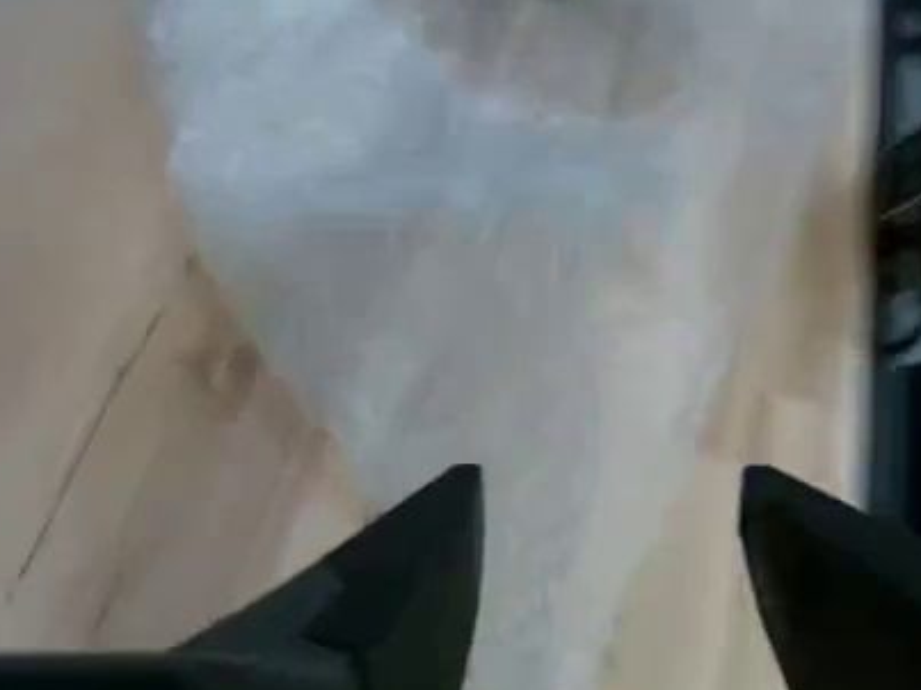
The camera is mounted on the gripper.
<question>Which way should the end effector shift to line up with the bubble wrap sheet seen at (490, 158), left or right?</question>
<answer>To reach the bubble wrap sheet seen at (490, 158), the hand has to go left.</answer>
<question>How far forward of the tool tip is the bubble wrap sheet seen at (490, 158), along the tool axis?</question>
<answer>Depth-wise, along the approach, the bubble wrap sheet seen at (490, 158) lies in front of the fingers by 19.1 centimeters.</answer>
